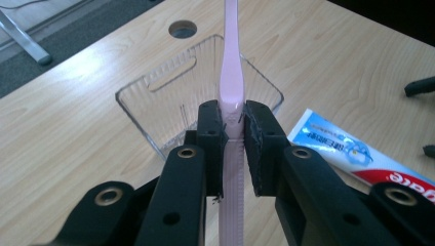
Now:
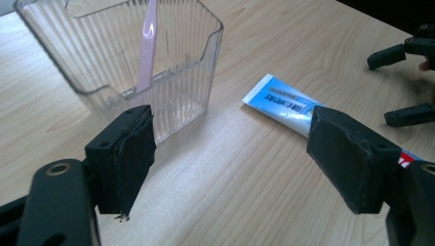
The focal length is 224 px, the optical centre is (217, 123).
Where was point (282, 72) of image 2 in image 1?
[320, 104]
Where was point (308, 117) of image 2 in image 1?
[350, 156]
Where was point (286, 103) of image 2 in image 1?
[328, 141]
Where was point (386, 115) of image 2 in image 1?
[425, 147]
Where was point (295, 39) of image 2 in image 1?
[330, 67]
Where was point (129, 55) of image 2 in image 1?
[187, 106]
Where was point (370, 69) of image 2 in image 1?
[407, 95]
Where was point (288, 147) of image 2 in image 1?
hidden
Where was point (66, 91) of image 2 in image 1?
[129, 135]
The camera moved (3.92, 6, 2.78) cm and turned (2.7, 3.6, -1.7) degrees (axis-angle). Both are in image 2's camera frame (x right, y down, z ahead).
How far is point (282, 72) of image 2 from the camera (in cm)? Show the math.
Same point in image 1: (320, 104)
Lens distortion: small
Without the rotation = (320, 104) rotated by (-2.7, -3.6, 1.7) degrees = (304, 118)
Disparity in y = 118 - 72 = 46 px
Pixels from centre = 118 - 123 = -5 px
Depth = (focal length * move down - pixels from centre * move ahead) / disparity = (224 * 6 - (-5) * 2.78) / 46 = (1344 - (-13.9)) / 46 = 1357.9 / 46 = 29.5 cm
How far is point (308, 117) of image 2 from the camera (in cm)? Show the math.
Same point in image 1: (350, 156)
Lens distortion: small
Without the rotation = (350, 156) rotated by (-2.7, -3.6, 1.7) degrees = (331, 169)
Disparity in y = 169 - 117 = 52 px
Pixels from centre = 169 - 123 = 46 px
Depth = (focal length * move down - pixels from centre * move ahead) / disparity = (224 * 6 - 46 * 2.78) / 52 = (1344 - 127.88) / 52 = 1216.12 / 52 = 23.4 cm
